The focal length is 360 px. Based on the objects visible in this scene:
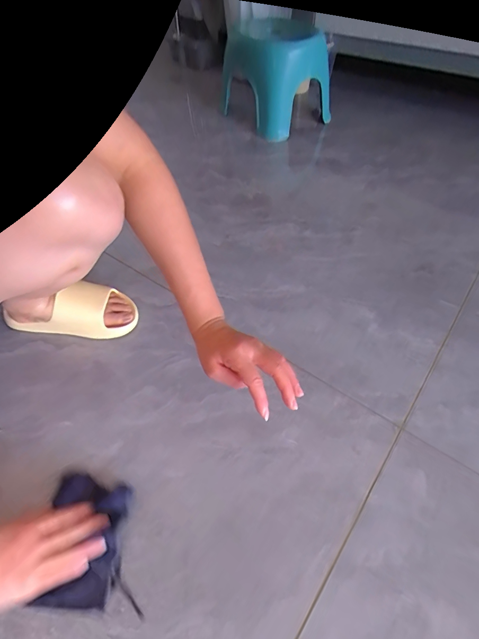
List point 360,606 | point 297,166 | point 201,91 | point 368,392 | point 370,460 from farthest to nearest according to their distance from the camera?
point 201,91
point 297,166
point 368,392
point 370,460
point 360,606

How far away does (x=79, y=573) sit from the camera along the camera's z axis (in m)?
0.41

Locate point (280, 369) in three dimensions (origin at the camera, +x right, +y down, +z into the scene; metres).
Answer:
(0.043, 0.054, 0.380)

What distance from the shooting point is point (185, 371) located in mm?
581

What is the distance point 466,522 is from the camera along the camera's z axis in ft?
1.43

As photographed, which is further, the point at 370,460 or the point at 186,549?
the point at 370,460

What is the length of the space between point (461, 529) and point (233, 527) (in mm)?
277

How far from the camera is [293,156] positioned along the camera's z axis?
0.99m

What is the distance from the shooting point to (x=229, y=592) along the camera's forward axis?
1.325ft

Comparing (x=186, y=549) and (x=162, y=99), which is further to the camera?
(x=162, y=99)

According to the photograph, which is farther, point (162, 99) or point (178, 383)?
point (162, 99)

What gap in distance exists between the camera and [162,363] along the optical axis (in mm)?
589

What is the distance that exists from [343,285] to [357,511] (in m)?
0.38

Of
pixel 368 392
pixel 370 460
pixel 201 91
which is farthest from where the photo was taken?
pixel 201 91

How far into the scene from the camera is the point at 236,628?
0.38 m

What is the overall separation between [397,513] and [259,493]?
17.4 cm

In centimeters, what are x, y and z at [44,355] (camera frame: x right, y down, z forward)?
(-33.3, 6.2, 60.7)

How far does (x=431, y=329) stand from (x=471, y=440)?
0.18 m

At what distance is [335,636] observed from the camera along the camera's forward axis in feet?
1.24

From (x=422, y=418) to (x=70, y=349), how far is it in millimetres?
574

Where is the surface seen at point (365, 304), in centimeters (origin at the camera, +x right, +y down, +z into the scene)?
(22.9, -2.7, 64.4)

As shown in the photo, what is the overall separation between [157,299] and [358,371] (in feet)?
1.28

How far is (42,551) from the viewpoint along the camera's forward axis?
391 millimetres
